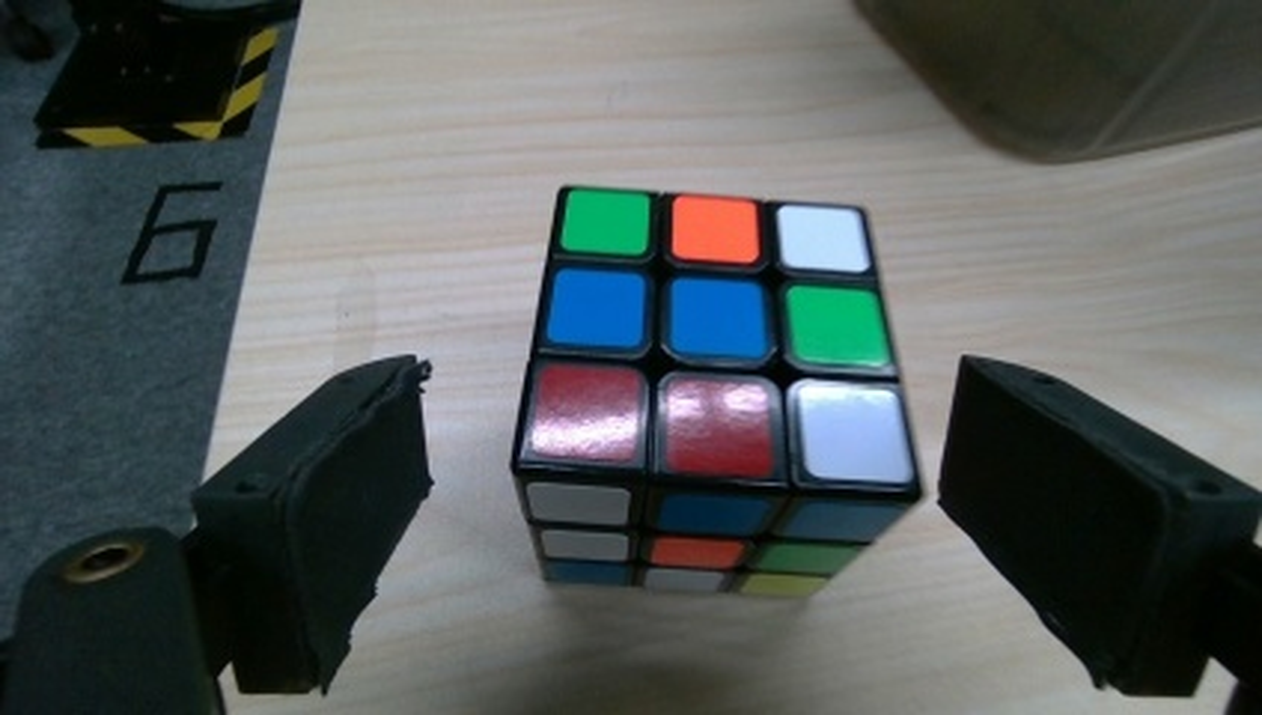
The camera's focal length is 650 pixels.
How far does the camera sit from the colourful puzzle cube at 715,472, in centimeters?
I'd estimate 8.8 centimeters.
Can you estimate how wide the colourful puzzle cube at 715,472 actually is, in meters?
It measures about 0.055 meters.
